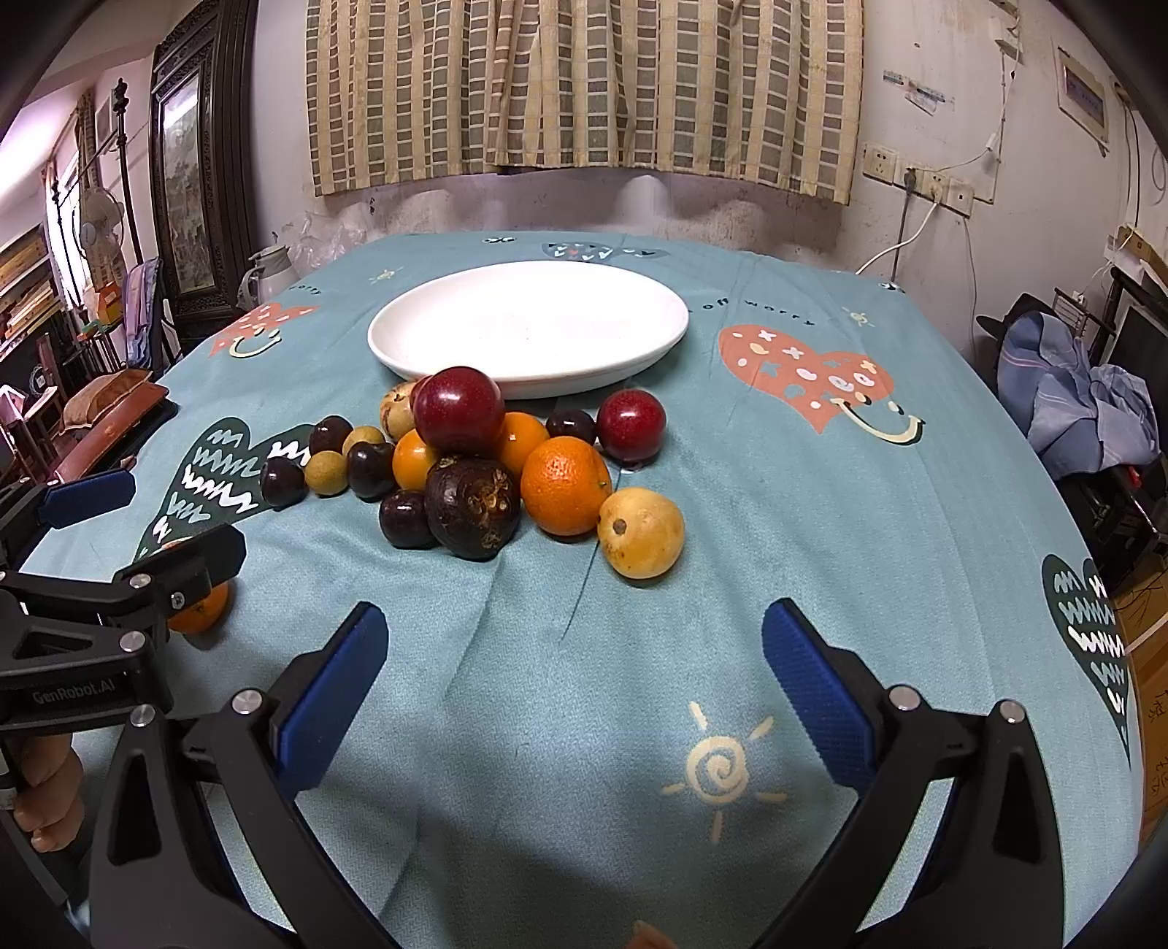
Is the claim 'the kettle is nearer the camera than the orange located at (566,482)' true? Return JSON.
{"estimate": "no"}
Shove the orange located at (566,482) away from the kettle: does it go left or right in this picture? Return JSON.
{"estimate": "right"}
If the camera wanted to lean toward the kettle, which way would it lean, left or right? Return JSON.
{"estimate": "left"}
Pulled directly away from the camera, would the kettle lead the way ahead of the yellow round fruit located at (642,525)? Return JSON.
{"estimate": "yes"}
